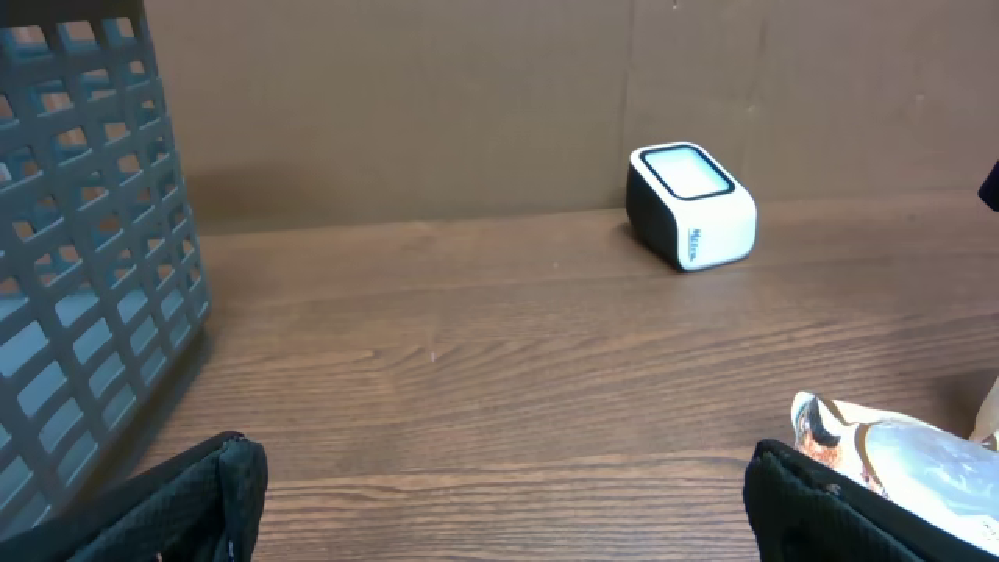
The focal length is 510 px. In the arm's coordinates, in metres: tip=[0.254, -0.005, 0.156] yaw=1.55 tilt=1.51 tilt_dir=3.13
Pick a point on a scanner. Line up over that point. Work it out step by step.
Scanner: at (693, 203)
Where the gripper would land: below the image
Error right in the image ≈ 0.172 m
Error up in the image ≈ 0.378 m
Image right, in the arm's axes = (cos(yaw), sin(yaw)) = (cos(1.55), sin(1.55)) = (0.021, 1.000)
Image up, in the arm's axes = (-sin(yaw), cos(yaw)) = (-1.000, 0.021)
Move = error right · image right + error up · image up = 0.172 · (0.021, 1.000) + 0.378 · (-1.000, 0.021) = (-0.374, 0.180) m
Target = tip + move = (0.254, -0.005) + (-0.374, 0.180) = (-0.120, 0.175) m
Length of the move = √((-0.374)² + 0.180²) = 0.415 m
Lined up to begin with (within 0.02 m)? 0.415 ≥ 0.02, so no
